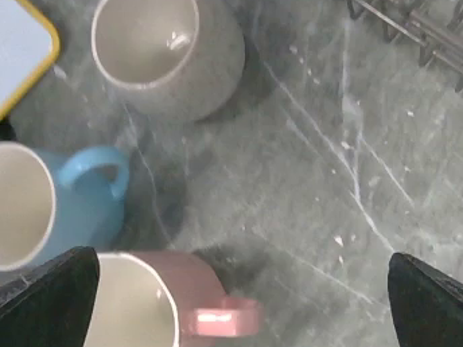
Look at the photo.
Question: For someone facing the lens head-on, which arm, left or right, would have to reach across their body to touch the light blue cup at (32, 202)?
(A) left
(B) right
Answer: A

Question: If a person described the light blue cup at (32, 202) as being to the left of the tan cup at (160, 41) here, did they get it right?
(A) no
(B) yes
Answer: B

